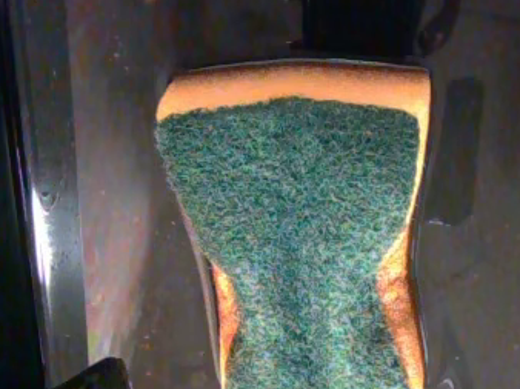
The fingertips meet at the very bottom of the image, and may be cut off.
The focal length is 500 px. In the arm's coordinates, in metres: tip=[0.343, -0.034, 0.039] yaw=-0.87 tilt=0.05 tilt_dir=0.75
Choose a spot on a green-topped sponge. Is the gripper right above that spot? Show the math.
Green-topped sponge: at (302, 240)
Where the gripper would land: (326, 338)
Error right in the image ≈ -0.006 m
Error up in the image ≈ 0.024 m
Image right, in the arm's axes = (cos(yaw), sin(yaw)) = (cos(-0.87), sin(-0.87)) = (0.645, -0.764)
Image up, in the arm's axes = (-sin(yaw), cos(yaw)) = (0.764, 0.645)
Move = error right × image right + error up × image up = -0.006 × (0.645, -0.764) + 0.024 × (0.764, 0.645) = (0.014, 0.020) m
New position = tip + move = (0.343, -0.034) + (0.014, 0.020) = (0.357, -0.014) m
Length of the move = √(0.014² + 0.020²) = 0.024 m
Lined up (within 0.02 m)? 0.024 ≥ 0.02, so no
